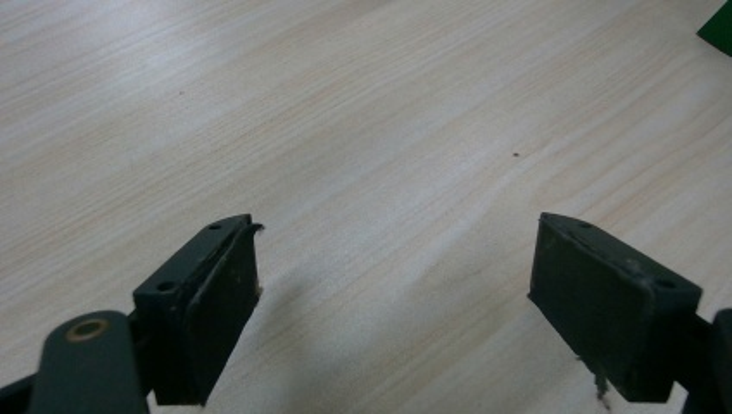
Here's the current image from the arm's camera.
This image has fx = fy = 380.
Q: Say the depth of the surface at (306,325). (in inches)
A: 4.4 inches.
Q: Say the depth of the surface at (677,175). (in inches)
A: 5.2 inches.
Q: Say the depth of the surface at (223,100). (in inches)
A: 5.8 inches.
